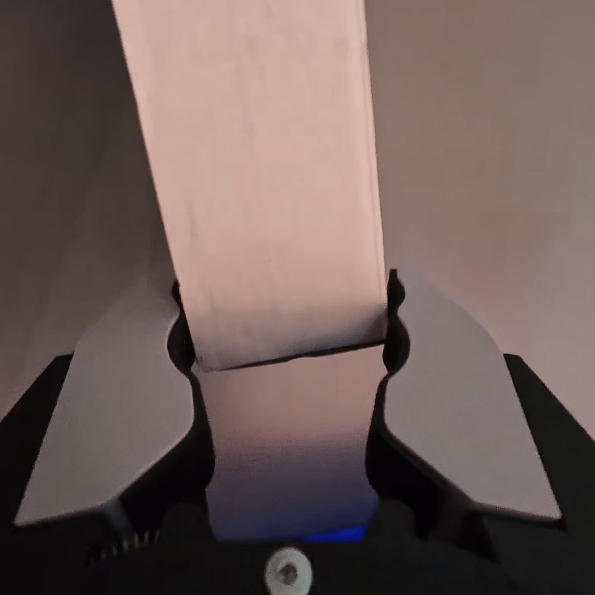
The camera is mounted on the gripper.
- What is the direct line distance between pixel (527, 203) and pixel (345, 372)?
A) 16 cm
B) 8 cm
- A)
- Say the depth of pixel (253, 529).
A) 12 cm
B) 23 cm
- B)
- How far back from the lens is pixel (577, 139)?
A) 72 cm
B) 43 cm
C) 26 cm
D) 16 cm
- C)
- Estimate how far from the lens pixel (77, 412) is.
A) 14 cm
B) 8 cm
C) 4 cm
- B)
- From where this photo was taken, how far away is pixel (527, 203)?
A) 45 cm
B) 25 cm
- B)
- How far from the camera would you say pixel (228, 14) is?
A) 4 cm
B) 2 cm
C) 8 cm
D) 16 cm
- C)
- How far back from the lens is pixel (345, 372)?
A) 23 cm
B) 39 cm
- A)
